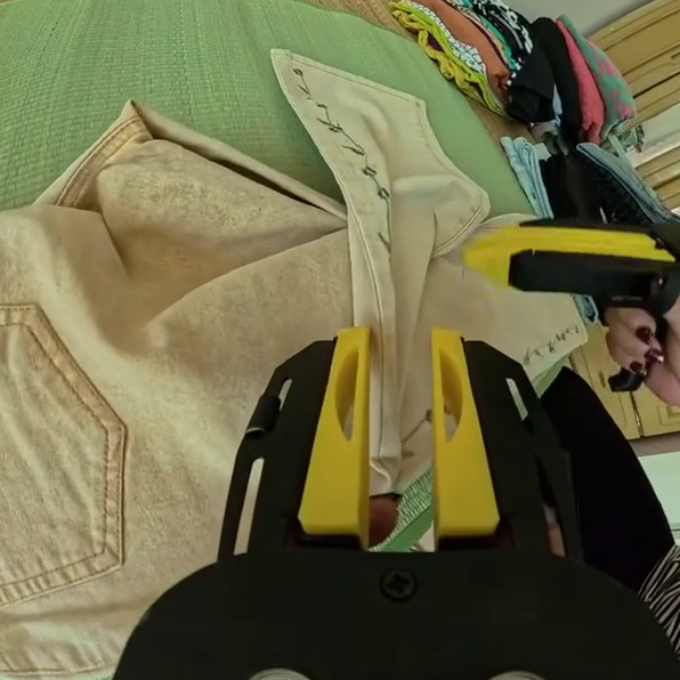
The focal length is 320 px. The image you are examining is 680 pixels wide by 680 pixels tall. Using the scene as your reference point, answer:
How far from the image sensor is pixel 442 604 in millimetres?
41

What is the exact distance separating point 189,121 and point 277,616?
295mm

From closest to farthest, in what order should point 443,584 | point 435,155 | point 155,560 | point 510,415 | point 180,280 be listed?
1. point 443,584
2. point 510,415
3. point 155,560
4. point 180,280
5. point 435,155

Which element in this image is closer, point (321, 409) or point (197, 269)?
point (321, 409)

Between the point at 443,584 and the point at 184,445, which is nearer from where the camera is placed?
the point at 443,584

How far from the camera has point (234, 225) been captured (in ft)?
0.632

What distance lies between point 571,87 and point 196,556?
1151mm

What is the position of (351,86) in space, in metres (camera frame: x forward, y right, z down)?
(0.317, 0.001, -0.304)

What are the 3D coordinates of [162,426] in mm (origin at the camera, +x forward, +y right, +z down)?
(153, -94, 43)

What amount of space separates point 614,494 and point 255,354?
442mm

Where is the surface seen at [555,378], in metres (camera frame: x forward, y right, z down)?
(0.365, 0.288, 0.052)

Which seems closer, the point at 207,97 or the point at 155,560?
the point at 155,560

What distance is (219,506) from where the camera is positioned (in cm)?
15.7

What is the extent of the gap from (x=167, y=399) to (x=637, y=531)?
1.624 ft

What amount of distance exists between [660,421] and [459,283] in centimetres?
155.7

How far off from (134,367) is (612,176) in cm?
100.9

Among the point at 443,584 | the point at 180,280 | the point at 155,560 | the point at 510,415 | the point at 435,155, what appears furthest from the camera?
the point at 435,155

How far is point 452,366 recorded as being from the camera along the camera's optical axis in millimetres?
98

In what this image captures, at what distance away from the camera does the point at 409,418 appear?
0.224 meters

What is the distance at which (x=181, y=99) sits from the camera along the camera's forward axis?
20.7 centimetres

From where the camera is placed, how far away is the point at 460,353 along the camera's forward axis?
10.2cm

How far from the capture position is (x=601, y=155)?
579mm

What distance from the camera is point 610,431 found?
321 mm
